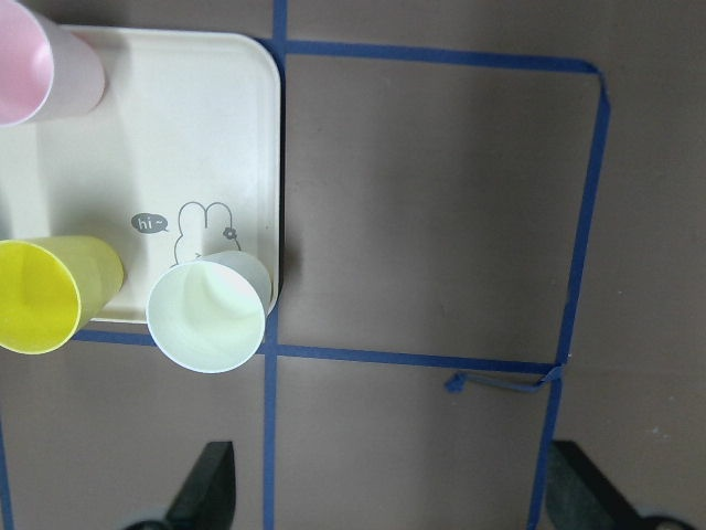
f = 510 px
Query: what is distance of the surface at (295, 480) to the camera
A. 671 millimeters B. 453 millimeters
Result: B.
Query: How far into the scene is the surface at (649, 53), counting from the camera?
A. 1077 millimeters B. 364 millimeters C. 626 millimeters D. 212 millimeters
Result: B.
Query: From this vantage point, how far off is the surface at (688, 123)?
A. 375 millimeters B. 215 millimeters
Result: A.
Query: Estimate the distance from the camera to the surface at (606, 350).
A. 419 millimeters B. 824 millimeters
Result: A.
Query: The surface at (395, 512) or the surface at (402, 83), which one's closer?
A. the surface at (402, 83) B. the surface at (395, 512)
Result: A.
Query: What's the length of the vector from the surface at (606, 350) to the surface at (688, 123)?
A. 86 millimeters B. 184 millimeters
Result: B.
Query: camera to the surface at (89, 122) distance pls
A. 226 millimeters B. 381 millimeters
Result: B.
